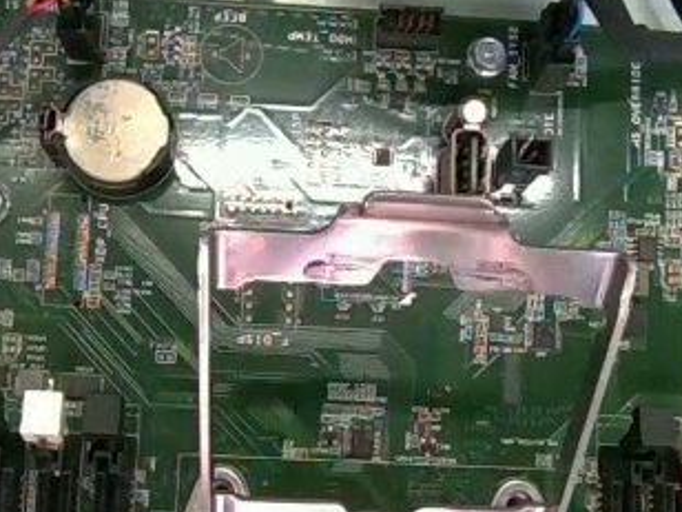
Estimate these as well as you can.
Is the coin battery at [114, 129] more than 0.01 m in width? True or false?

true

